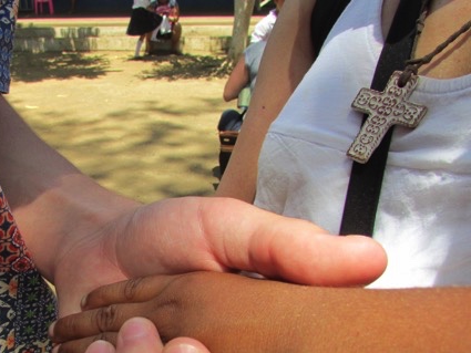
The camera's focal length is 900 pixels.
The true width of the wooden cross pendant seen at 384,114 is 1.3 in.
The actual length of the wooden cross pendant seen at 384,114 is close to 2.1 in.
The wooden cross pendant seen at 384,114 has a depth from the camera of 18.0 in.
